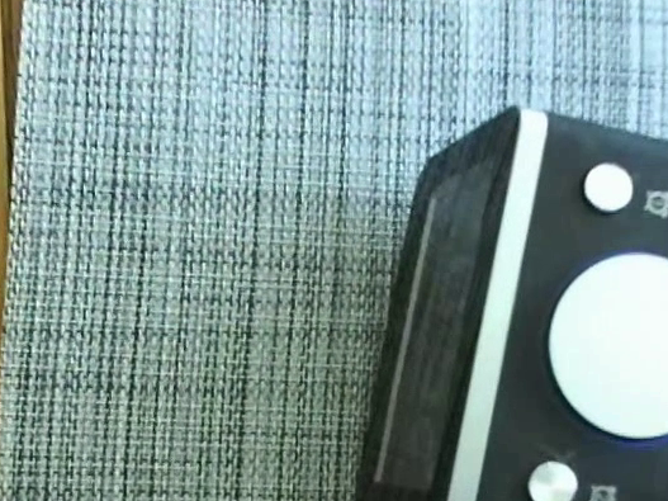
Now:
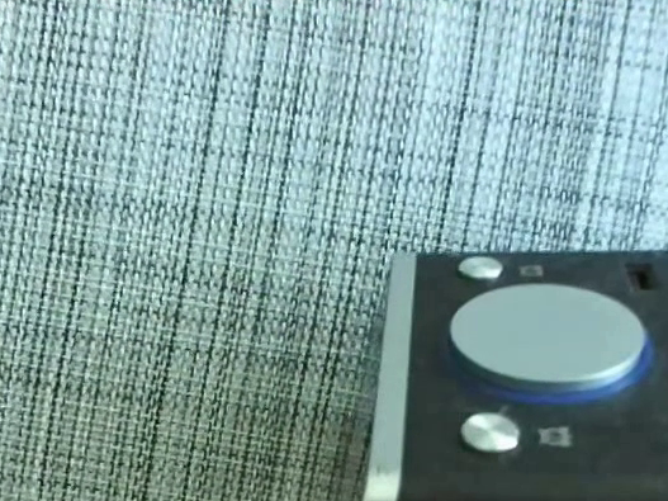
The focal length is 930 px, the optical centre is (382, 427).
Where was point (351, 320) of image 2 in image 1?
hidden
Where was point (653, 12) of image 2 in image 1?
out of view
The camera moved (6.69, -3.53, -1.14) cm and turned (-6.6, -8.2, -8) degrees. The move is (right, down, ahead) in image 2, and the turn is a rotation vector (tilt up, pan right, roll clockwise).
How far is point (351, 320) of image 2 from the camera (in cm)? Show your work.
Same point in image 1: hidden, so can't triangulate
Depth by eye ≈ 26.7 cm
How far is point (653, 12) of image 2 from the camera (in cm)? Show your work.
Same point in image 1: out of view, so can't triangulate
Depth by eye ≈ 25.8 cm
